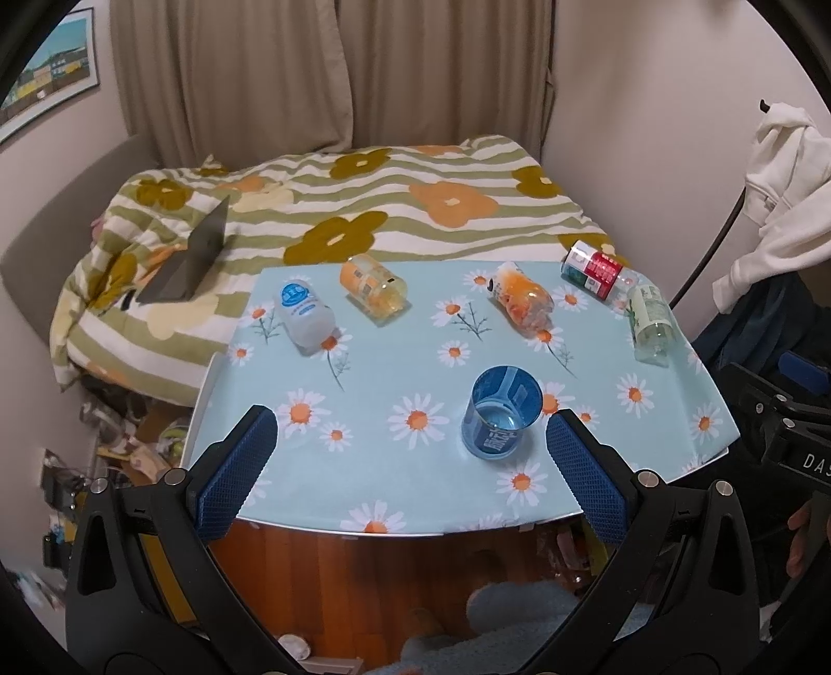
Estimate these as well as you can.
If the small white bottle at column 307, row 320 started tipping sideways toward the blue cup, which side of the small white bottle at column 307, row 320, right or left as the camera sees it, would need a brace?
Right.
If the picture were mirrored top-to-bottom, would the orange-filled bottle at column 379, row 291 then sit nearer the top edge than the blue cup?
No.
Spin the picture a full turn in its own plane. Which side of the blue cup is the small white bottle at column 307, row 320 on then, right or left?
Left.
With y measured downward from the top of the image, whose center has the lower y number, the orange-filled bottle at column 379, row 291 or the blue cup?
The orange-filled bottle.
